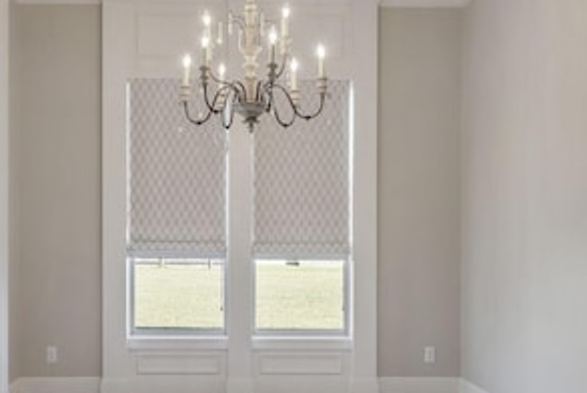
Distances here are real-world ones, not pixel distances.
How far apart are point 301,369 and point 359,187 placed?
1509mm

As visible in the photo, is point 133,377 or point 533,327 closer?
point 533,327

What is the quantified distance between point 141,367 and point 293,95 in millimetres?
3221

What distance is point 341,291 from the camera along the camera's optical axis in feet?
21.9

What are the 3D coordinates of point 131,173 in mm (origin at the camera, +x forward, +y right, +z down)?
(6505, -1275, -178)

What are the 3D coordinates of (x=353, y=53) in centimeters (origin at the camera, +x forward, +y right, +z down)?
(663, 47, -112)

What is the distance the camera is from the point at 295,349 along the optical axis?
654cm

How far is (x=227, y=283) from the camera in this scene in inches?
257

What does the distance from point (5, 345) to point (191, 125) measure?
218cm

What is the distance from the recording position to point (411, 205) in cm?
665

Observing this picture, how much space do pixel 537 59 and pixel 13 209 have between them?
3.82 meters

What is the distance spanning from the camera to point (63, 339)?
6.37m

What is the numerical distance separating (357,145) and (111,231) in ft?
6.66

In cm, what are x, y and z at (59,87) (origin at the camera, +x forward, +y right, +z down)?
(646, -182, -84)

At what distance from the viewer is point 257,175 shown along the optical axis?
660cm

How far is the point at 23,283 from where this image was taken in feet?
20.8

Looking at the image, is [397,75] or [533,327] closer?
[533,327]

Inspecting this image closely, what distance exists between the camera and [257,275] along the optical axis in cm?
662

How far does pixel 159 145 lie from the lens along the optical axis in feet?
21.4

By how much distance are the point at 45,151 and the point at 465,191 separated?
3277 mm
